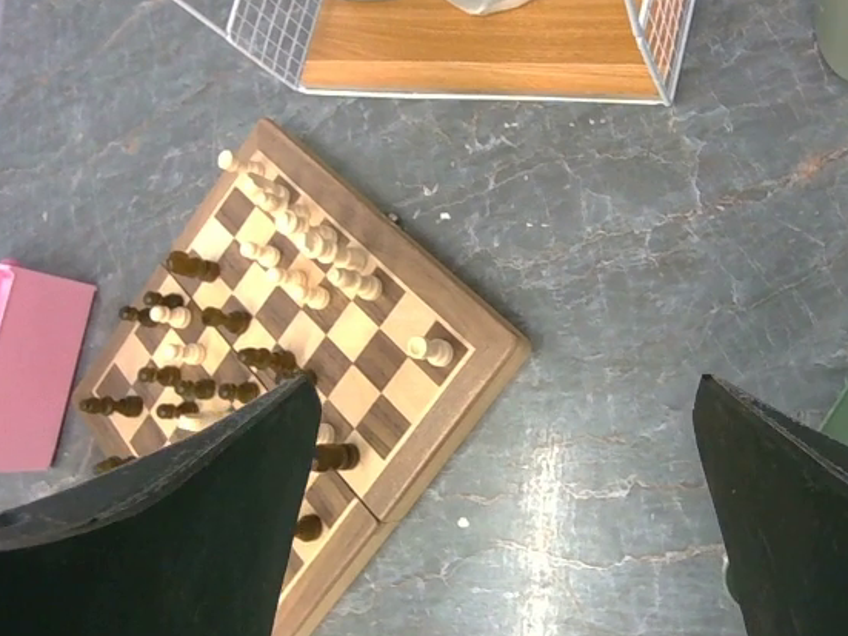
Best lateral move for the gripper to clear the dark pawn near column 336, row 458: right.
Side of the gripper the board near column 403, row 405 is on (as seen in the image): left
